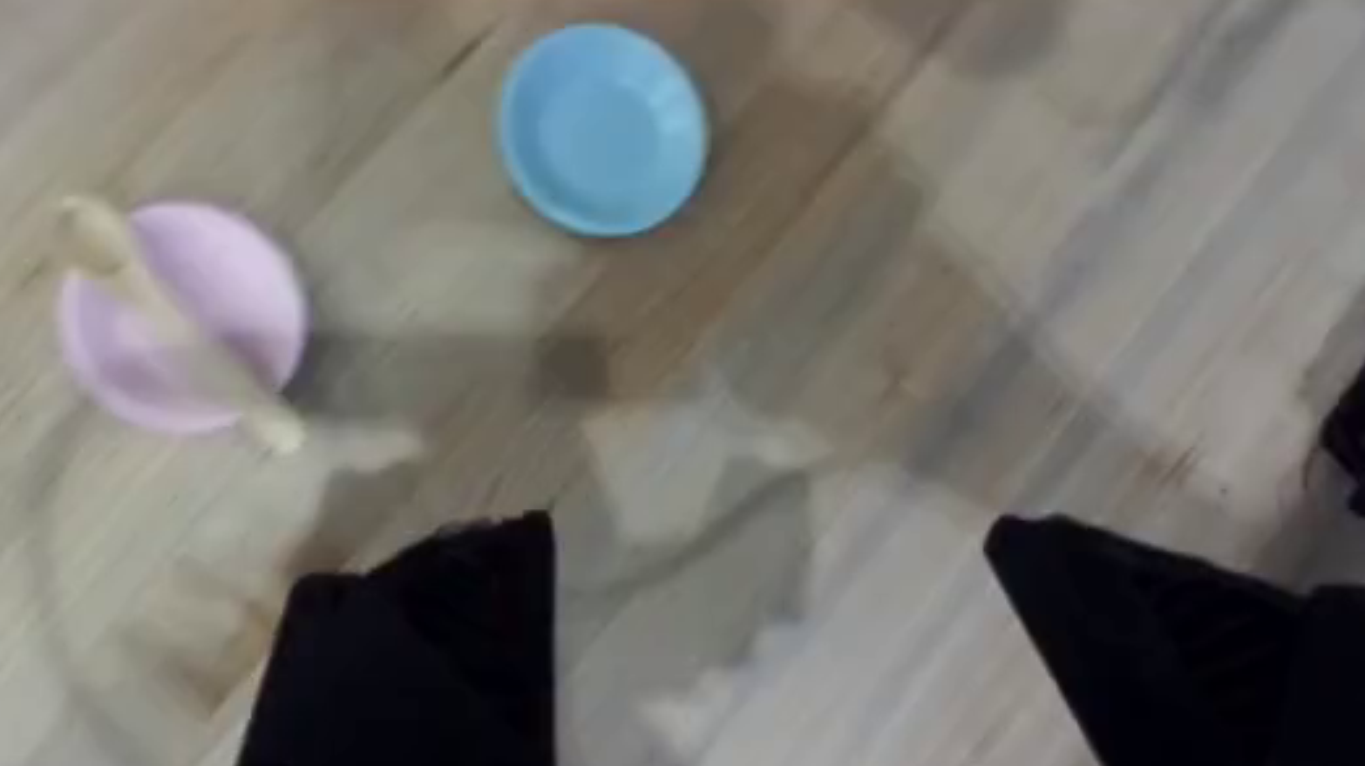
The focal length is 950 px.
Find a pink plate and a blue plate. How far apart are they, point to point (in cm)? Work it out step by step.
Pink plate: pixel (218, 262), depth: about 32.9 cm
Blue plate: pixel (602, 132), depth: about 36.2 cm
Difference in the image plane: about 14.6 cm
Depth difference = 36.2 - 32.9 = 3.3 cm
Straight-line distance = sqrt(difference in the image plane^2 + depth difference^2) = sqrt(14.6^2 + 3.3^2) = 15.0 cm
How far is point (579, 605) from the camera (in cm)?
36.3
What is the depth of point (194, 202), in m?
0.335
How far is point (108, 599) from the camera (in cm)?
33.0
